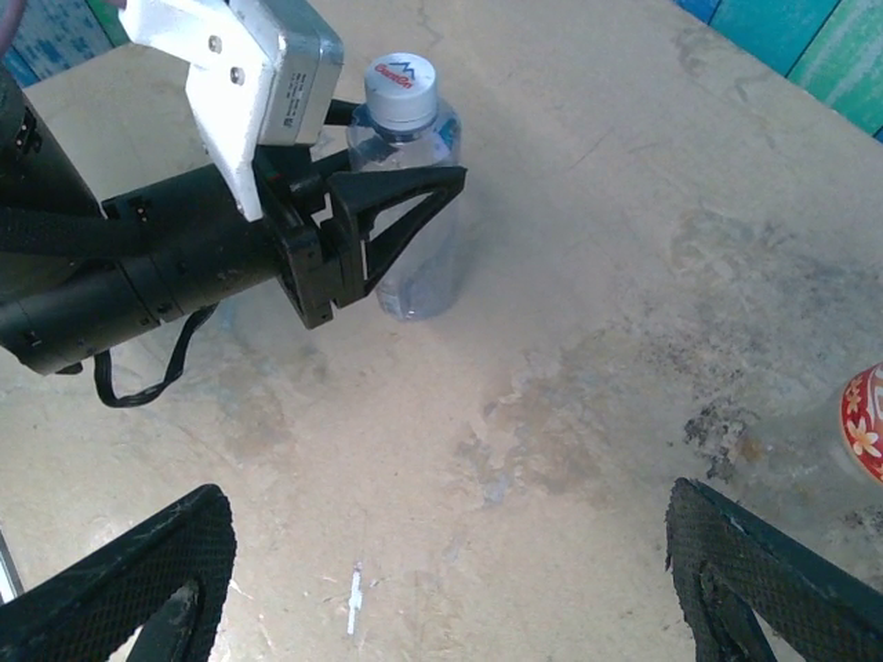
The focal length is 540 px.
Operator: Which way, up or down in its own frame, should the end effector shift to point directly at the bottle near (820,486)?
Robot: down
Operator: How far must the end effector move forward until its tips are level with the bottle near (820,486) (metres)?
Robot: around 0.186 metres
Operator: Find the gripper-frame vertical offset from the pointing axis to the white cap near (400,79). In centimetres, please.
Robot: up 6.0 centimetres
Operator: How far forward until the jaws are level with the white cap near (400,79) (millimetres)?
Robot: around 186 millimetres
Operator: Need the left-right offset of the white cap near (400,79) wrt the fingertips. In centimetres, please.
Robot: left 2.2 centimetres
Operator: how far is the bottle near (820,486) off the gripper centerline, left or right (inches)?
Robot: right 9.2 inches
